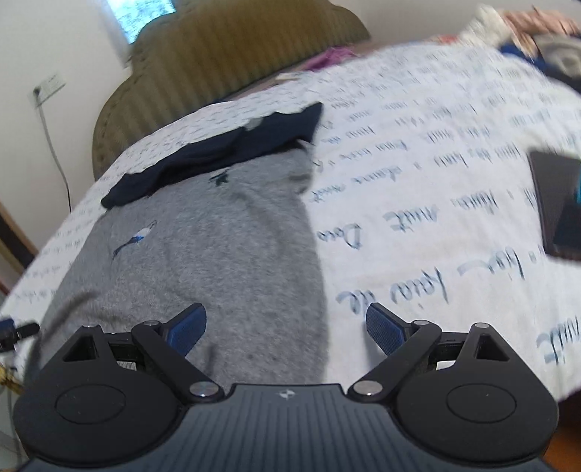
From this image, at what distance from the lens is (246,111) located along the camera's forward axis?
66.2 centimetres

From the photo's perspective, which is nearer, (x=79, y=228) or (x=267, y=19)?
(x=79, y=228)

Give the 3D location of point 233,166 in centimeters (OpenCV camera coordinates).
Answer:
(-8.7, -10.7, 41.1)

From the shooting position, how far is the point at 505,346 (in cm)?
6.5

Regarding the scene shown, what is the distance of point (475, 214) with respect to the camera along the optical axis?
0.622 feet

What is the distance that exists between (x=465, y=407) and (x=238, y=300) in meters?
0.18

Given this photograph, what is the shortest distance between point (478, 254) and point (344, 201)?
0.432ft

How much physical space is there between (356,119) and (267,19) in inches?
53.62

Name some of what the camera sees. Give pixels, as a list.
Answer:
- dark phone (562, 201)

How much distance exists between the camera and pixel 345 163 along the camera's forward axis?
31.0 cm

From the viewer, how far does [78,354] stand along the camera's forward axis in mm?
64

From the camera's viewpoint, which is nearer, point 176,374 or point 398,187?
point 176,374

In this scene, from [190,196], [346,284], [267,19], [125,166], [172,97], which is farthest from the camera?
[267,19]

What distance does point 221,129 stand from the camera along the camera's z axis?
0.62 meters

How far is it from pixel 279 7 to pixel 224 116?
1.16 meters

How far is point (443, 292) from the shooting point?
0.16m

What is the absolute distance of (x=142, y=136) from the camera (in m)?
1.07

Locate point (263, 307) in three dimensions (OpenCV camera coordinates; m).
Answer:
(-0.019, 0.052, 0.197)
